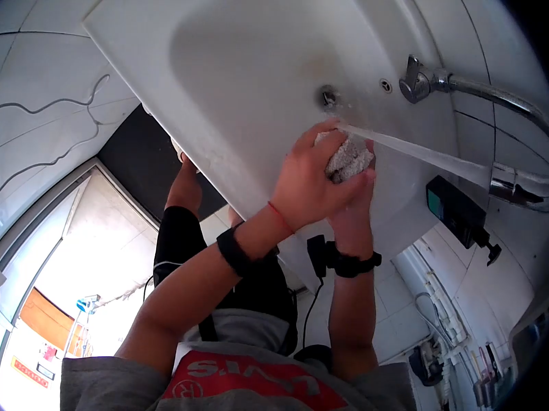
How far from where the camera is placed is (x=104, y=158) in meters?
0.917

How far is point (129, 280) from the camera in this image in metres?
1.531

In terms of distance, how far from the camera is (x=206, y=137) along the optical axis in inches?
10.84

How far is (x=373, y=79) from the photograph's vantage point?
30.5 cm

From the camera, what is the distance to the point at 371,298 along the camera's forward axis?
11.73 inches

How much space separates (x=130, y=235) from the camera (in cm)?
124.6

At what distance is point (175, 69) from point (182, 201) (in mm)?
566

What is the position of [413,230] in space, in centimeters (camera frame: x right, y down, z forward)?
(37.3, 6.6, 46.9)

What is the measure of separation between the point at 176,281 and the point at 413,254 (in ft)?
3.582

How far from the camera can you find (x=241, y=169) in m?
0.314

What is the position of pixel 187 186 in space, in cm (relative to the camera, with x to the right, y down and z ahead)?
(-35.5, -7.9, 81.5)

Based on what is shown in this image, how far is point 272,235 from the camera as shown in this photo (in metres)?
0.246

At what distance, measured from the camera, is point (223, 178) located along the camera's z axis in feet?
1.013

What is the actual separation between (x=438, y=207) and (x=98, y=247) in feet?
6.872

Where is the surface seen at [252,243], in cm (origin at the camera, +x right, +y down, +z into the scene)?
(-2.6, 4.5, 24.4)
